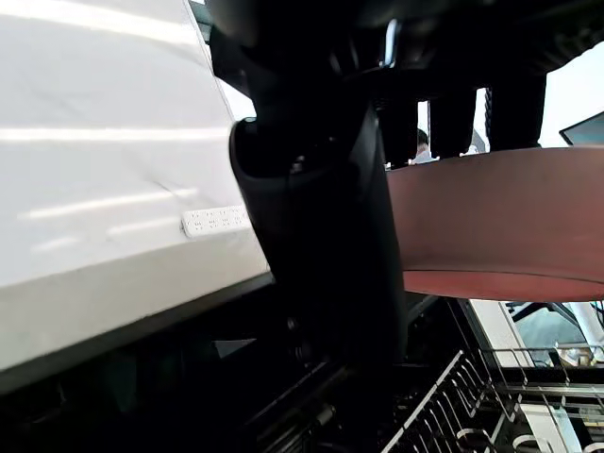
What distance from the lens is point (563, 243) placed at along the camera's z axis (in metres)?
0.075

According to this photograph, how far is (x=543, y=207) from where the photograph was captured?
0.246 feet

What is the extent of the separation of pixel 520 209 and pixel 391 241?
43 millimetres

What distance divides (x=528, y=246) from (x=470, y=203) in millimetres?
18

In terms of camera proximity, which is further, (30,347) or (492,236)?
(30,347)

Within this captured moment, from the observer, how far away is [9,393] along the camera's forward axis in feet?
0.450

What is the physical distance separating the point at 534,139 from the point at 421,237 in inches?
2.24

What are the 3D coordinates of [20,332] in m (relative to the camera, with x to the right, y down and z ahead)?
(-0.147, 0.052, 0.142)

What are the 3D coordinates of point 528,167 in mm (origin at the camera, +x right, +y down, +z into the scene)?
(58, -17, 75)

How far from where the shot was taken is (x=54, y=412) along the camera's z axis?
0.163 m

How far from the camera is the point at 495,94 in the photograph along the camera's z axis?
0.097 meters

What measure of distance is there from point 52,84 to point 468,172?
28.0 centimetres

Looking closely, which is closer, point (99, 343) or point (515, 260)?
point (515, 260)

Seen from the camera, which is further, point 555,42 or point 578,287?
point 578,287

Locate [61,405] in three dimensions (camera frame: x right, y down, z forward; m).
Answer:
(-0.145, 0.103, 0.164)

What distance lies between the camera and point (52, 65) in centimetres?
21.0

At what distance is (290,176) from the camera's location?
51 mm

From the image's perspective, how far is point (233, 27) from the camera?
0.044m

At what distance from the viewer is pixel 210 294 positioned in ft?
0.793

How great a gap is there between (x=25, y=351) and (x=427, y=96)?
0.698 feet

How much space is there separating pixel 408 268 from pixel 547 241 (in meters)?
0.036
